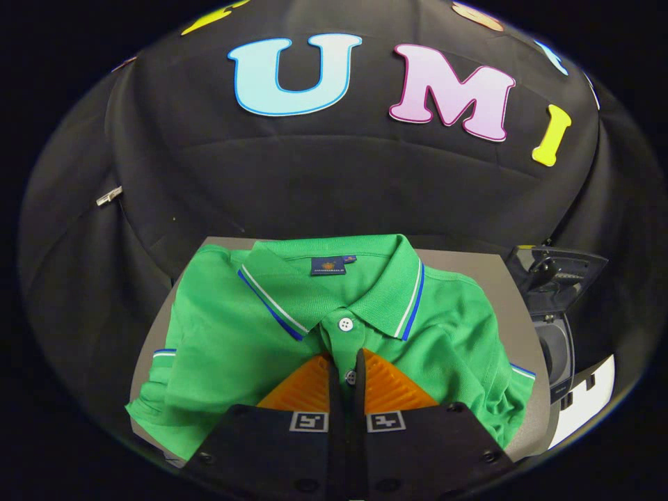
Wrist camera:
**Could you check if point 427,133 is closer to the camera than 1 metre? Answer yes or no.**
Yes.

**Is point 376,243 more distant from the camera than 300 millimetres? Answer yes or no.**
No.

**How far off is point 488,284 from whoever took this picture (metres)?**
0.199 metres.

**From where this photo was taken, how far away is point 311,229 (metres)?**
0.760 metres.

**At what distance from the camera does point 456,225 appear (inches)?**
28.6 inches.

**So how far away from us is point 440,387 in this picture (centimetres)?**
10.1 centimetres.

